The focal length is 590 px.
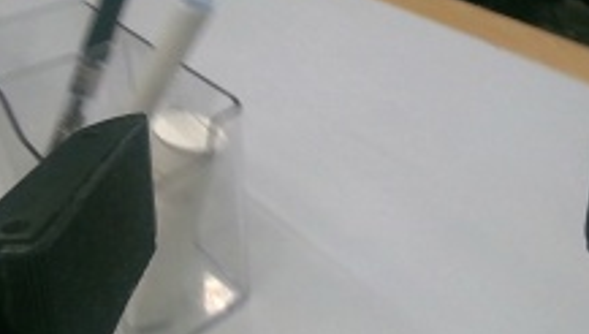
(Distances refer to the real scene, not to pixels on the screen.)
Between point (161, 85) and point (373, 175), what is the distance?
0.15m

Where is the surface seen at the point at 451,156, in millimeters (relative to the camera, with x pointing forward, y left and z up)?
(352, -94, 7)

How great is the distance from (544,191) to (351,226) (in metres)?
0.11

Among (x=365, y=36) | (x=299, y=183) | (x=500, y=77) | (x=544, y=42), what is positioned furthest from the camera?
(x=544, y=42)

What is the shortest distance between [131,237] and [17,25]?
0.21 metres

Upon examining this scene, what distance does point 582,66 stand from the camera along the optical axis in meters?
0.48

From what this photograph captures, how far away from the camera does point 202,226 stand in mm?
220

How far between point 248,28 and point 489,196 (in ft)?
0.83

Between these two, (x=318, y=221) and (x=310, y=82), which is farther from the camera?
(x=310, y=82)

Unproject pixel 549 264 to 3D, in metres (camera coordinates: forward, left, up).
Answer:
(0.286, -0.123, -0.047)

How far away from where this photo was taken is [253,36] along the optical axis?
471 millimetres

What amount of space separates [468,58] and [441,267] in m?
0.22

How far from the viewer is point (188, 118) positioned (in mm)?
235

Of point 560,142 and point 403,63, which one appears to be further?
point 403,63

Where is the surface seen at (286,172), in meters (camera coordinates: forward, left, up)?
(0.339, 0.004, -0.002)

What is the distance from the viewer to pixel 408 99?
0.40m

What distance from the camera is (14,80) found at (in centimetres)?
23.1

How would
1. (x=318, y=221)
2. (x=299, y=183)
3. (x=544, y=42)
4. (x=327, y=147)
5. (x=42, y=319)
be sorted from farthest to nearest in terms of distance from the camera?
(x=544, y=42)
(x=327, y=147)
(x=299, y=183)
(x=318, y=221)
(x=42, y=319)

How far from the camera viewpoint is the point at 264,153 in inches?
13.85

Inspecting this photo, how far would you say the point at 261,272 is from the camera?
0.922 feet

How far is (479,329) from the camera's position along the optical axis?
0.26m

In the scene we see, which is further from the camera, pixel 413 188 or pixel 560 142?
pixel 560 142

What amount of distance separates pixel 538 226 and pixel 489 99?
0.12 meters
